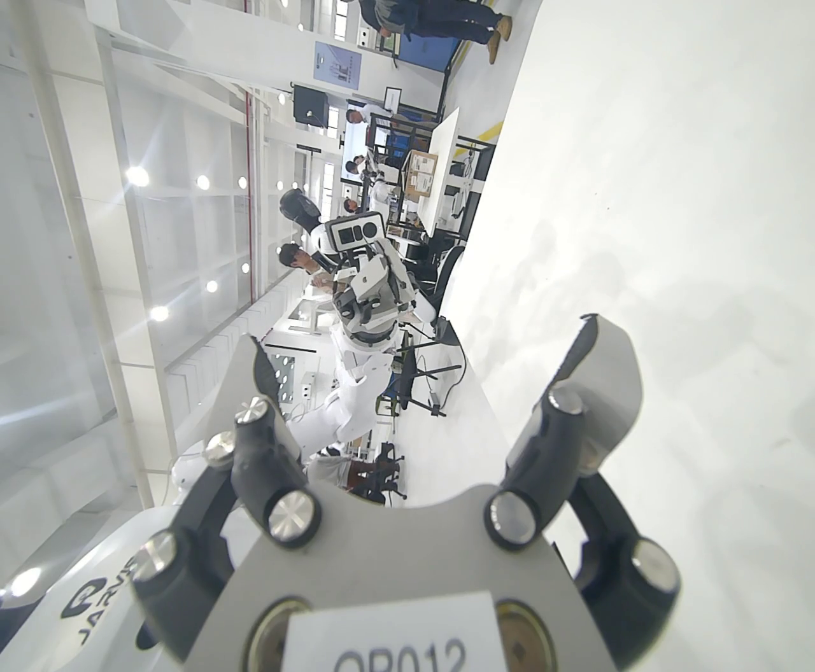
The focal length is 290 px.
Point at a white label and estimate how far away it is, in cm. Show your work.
Position in the image: (451, 633)
Opposite edges: (288, 631), (498, 631)
Apparent size = 498 - 288 = 210 px
Real size ≈ 3.3 cm
Depth = focal length × real size / apparent size = 290 × 3.3 / 210 = 4.6 cm
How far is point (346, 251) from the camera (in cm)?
33.8
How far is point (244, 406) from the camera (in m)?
0.086
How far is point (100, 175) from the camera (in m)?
2.941
